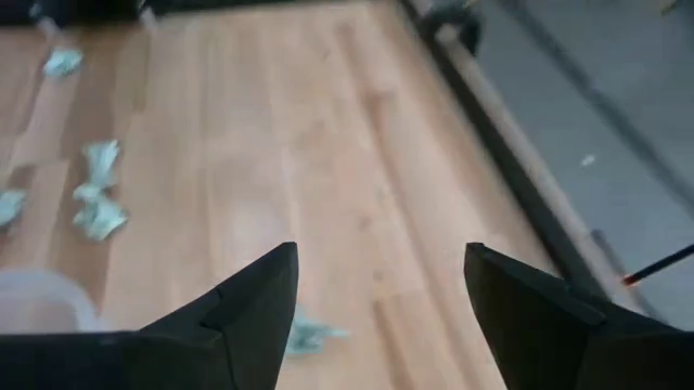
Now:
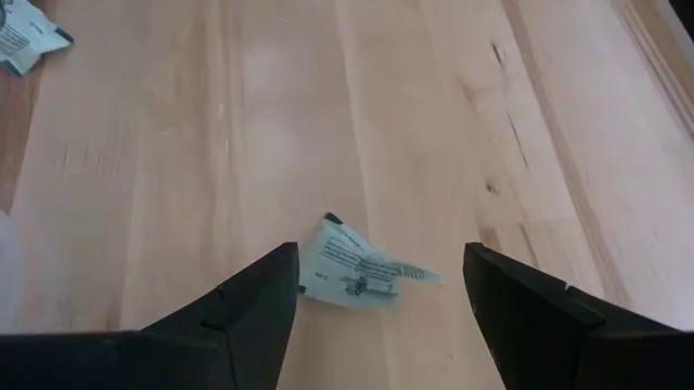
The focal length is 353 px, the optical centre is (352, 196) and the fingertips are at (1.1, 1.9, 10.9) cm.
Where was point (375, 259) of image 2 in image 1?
[309, 325]
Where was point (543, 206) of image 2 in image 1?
[408, 283]
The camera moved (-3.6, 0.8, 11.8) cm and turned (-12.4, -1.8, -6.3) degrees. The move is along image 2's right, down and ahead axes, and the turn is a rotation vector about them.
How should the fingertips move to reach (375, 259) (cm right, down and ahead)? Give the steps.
Same point in image 1: (309, 325)
Lens distortion: small
Corrected for the turn = (309, 325) rotated by (12.4, 1.8, 6.3) degrees = (313, 239)
Disparity in x = 313 − 375 = -62 px
Pixels from centre = 313 − 352 = -39 px
Depth = (focal length × move right − pixels from centre × move ahead) / disparity = (353 × (-3.6) − (-39) × 11.8) / (-62) = (-1270.8 − (-460.2)) / (-62) = -810.6 / (-62) = 13.1 cm
Right of the camera = (x − centre x) × depth / focal length = (375 − 352) × 13.1 / 353 = 0.9 cm
Down from the camera = (y − centre y) × depth / focal length = (259 − 196) × 13.1 / 353 = 2.3 cm
Offset = (right, down, depth) − fingertips = (0.9, 2.3, 13.1) − (1.1, 1.9, 10.9) = (-0.2, 0.4, 2.2) cm
Between the fingers? no
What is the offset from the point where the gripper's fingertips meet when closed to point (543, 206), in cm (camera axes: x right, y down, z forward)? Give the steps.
Same point in image 1: (408, 283)
Lens distortion: small
Corrected for the turn = (408, 283) rotated by (12.4, 1.8, 6.3) degrees = (412, 211)
Disparity in x = 412 − 543 = -131 px
Pixels from centre = 412 − 352 = 60 px
Depth = (focal length × move right − pixels from centre × move ahead) / disparity = (353 × (-3.6) − 60 × 11.8) / (-131) = (-1270.8 − 708) / (-131) = -1978.8 / (-131) = 15.1 cm
Right of the camera = (x − centre x) × depth / focal length = (543 − 352) × 15.1 / 353 = 8.2 cm
Down from the camera = (y − centre y) × depth / focal length = (206 − 196) × 15.1 / 353 = 0.4 cm
Offset = (right, down, depth) − fingertips = (8.2, 0.4, 15.1) − (1.1, 1.9, 10.9) = (7.1, -1.5, 4.2) cm
Between the fingers? no
